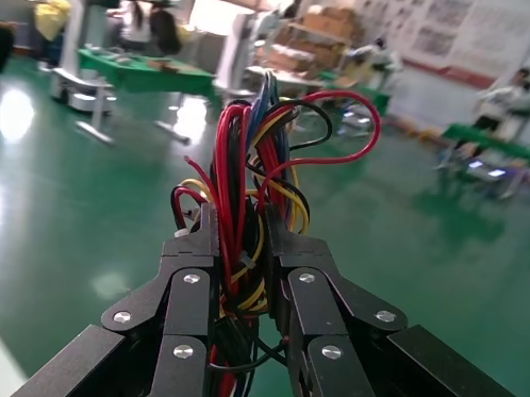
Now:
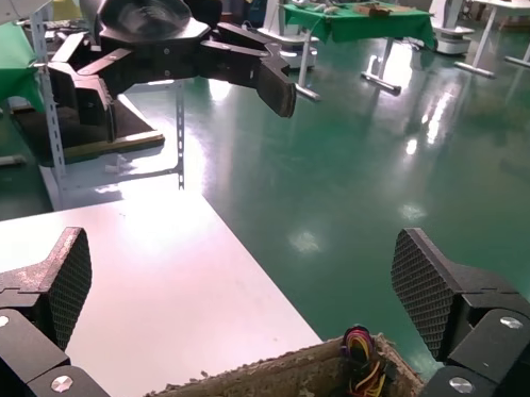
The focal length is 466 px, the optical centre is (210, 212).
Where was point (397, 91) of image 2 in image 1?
[187, 141]
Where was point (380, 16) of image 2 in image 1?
[169, 72]
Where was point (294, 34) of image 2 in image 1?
[91, 78]
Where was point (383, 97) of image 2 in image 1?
[174, 146]
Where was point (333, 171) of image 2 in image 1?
[120, 217]
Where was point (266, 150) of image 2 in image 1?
[53, 193]
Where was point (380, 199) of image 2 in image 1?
[163, 244]
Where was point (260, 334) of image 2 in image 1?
out of view
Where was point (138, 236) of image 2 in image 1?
out of view
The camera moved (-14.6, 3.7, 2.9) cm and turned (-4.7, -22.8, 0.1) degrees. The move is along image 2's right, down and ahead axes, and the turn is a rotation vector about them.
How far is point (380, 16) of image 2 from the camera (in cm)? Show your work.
Same point in image 1: (169, 72)
Lens distortion: small
Without the rotation = (169, 72) rotated by (4.7, 22.8, -0.1) degrees = (361, 21)
Shift in x = 361 - 380 = -19 px
Pixels from centre = 361 - 210 = 151 px
Depth = (focal length * move right - pixels from centre * move ahead) / shift = (466 * (-14.6) - 151 * 2.9) / (-19) = (-6803.6 - 437.9) / (-19) = -7241.5 / (-19) = 381.1 cm
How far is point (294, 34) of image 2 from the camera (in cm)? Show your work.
Same point in image 1: (91, 78)
Lens distortion: small
Without the rotation = (91, 78) rotated by (4.7, 22.8, -0.1) degrees = (279, 38)
Shift in x = 279 - 294 = -15 px
Pixels from centre = 279 - 210 = 69 px
Depth = (focal length * move right - pixels from centre * move ahead) / shift = (466 * (-14.6) - 69 * 2.9) / (-15) = (-6803.6 - 200.1) / (-15) = -7003.7 / (-15) = 466.9 cm
